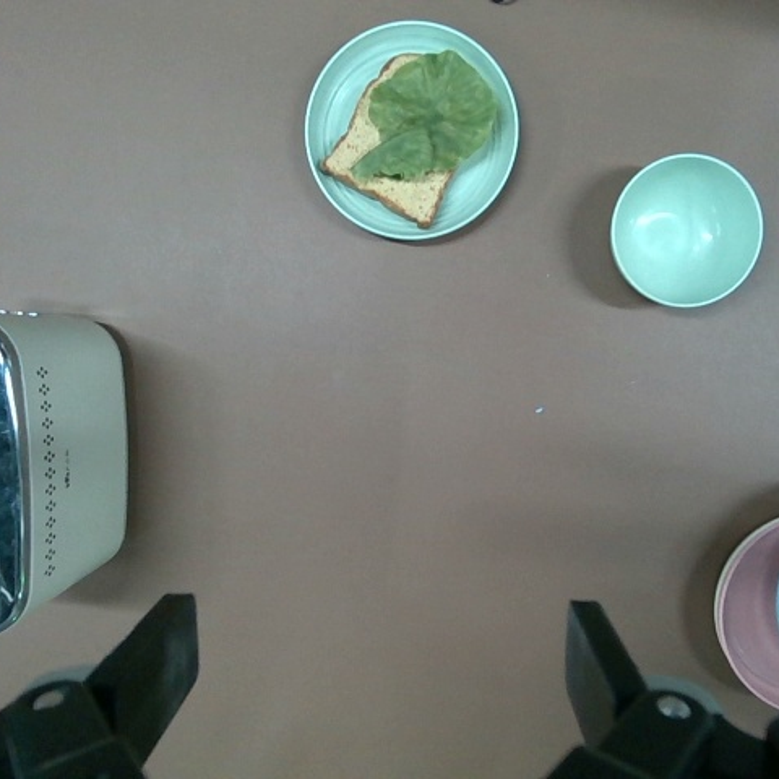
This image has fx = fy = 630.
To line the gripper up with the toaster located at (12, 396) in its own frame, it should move 29 cm to the left and 4 cm up.
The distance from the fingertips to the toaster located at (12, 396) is 42 cm.
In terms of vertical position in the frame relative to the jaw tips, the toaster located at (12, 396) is further up.
